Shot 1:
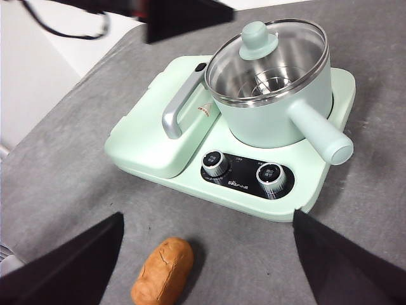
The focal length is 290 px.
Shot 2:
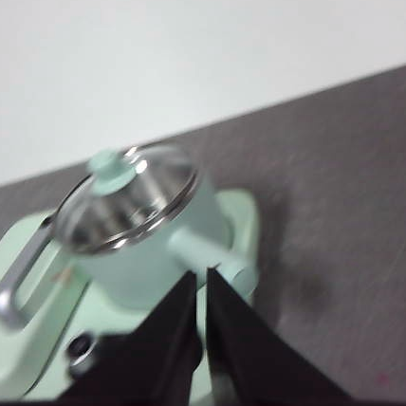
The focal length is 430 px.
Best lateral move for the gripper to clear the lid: right.
